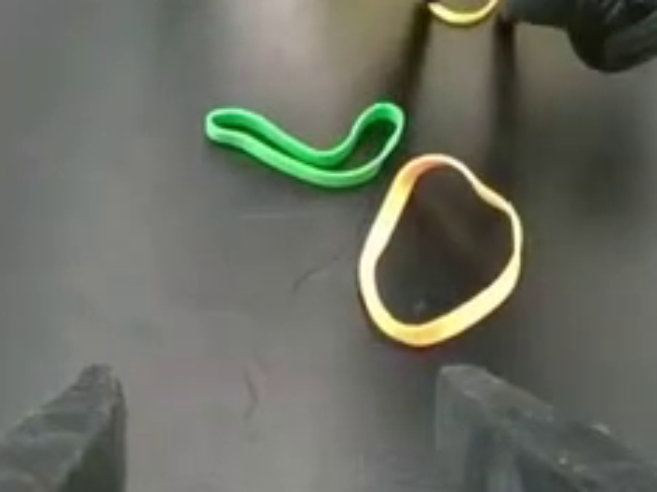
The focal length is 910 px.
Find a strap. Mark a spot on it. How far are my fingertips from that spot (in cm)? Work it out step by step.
Where the fingertips would meet: at (287, 404), depth ≈ 11.0 cm
Strap: at (459, 320), depth ≈ 26.9 cm
Forward = object depth − fingertip depth = 26.9 − 11.0 = 15.9 cm
Right of the fingertips ≈ 6.6 cm
Down from the fingertips ≈ 0.3 cm
Distance = √(forward² + right² + down²) = √(15.9² + 6.6² + 0.3²) = 17.2 cm
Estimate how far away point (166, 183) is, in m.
0.30
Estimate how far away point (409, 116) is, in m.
0.32
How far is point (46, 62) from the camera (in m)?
0.33
